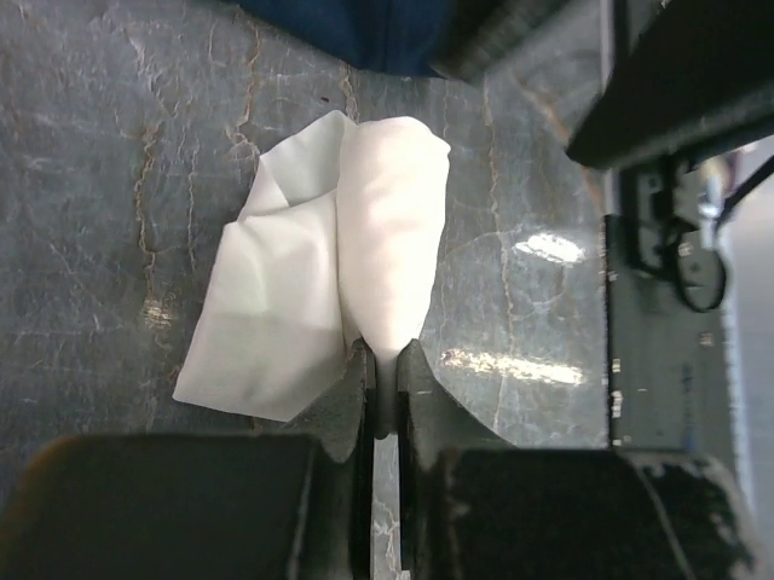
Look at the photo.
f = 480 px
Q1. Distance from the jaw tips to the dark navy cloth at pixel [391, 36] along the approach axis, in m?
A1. 0.097 m

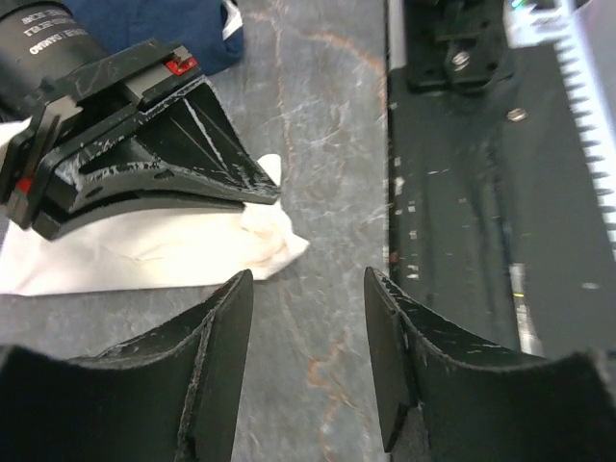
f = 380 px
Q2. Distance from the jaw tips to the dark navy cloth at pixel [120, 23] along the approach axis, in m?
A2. 0.256 m

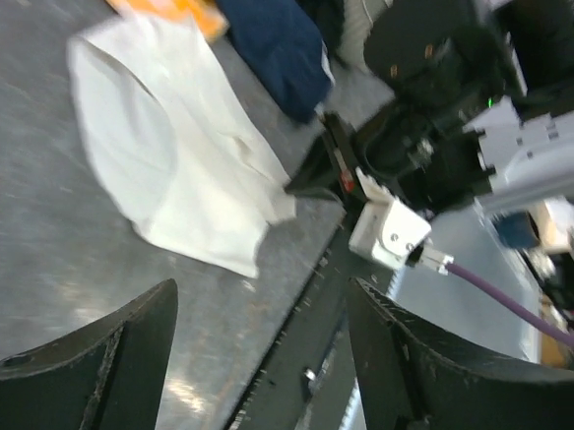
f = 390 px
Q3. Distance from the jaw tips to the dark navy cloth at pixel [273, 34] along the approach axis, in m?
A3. 0.393 m

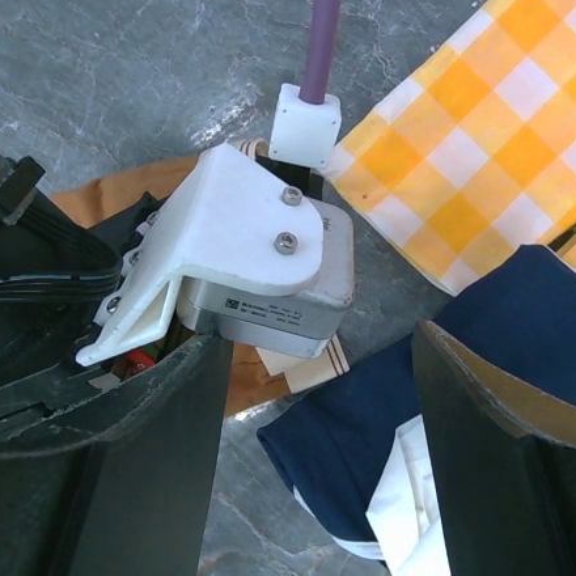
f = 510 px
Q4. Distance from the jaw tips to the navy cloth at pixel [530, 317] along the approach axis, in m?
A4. 0.061 m

